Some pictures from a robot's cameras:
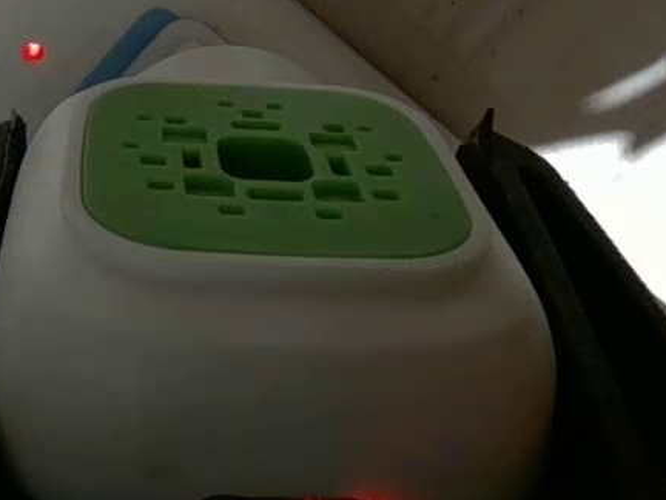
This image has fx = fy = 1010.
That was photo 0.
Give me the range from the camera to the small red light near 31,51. I'd estimate 135 mm.
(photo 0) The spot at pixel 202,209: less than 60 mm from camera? Nope.
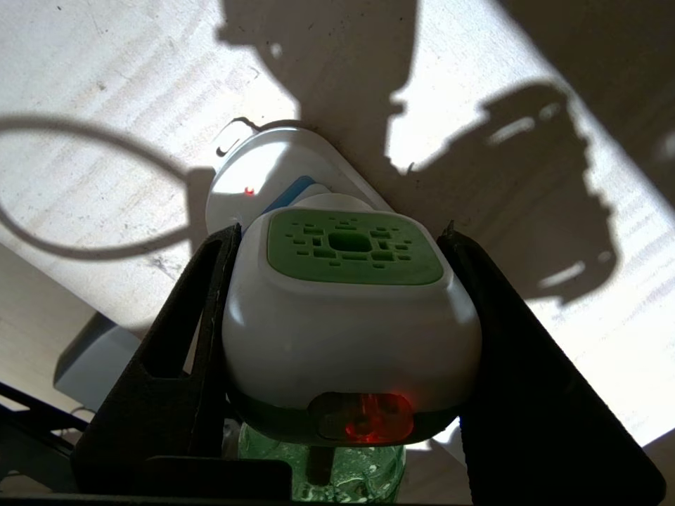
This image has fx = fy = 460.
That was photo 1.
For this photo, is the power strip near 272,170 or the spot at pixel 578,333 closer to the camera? The power strip near 272,170, it seems.
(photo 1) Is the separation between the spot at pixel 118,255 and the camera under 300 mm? Yep.
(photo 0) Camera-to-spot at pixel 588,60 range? It's roughly 192 mm from the lens.
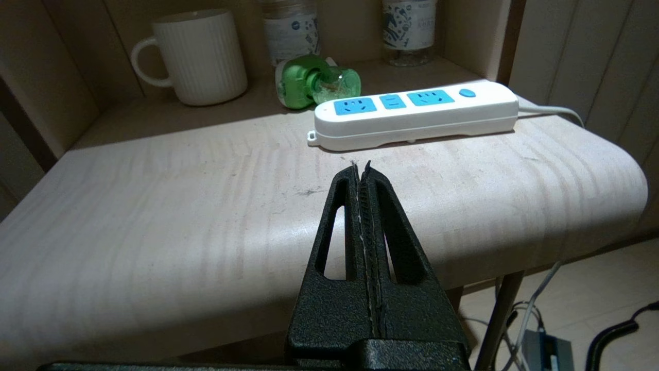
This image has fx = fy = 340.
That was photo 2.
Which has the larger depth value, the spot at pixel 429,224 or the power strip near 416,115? Probably the power strip near 416,115.
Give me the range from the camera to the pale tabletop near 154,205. 246 mm.
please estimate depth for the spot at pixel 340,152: 282 mm.
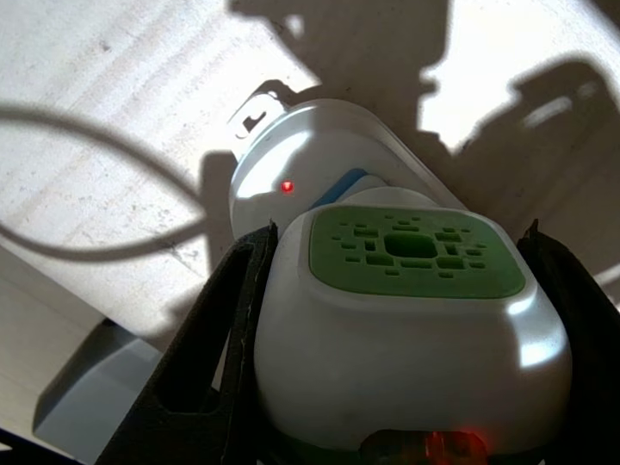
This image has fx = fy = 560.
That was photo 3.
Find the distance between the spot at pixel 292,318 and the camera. 82 mm from the camera.
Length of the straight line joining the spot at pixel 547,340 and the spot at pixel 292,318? 38 mm or so.
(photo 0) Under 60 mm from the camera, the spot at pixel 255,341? Nope.
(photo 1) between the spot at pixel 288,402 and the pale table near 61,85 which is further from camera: It's the pale table near 61,85.
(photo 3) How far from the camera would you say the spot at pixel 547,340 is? Roughly 80 mm from the viewpoint.
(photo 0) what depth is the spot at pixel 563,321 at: It's about 94 mm away.
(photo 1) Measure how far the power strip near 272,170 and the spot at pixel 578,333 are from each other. Looks like 156 mm.
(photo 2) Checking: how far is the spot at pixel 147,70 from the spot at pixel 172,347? Somewhere around 317 mm.
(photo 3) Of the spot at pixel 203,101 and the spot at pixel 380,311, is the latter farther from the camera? Nope.
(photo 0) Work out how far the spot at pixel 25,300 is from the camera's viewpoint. About 80 mm from the camera.
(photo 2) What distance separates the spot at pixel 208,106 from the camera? That's 392 mm.
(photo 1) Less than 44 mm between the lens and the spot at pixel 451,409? Nope.
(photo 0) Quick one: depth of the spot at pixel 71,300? I'd say 79 mm.
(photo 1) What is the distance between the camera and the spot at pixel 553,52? Depth: 163 mm.
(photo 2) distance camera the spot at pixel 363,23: Roughly 458 mm from the viewpoint.
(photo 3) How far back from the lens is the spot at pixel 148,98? 194 mm from the camera.
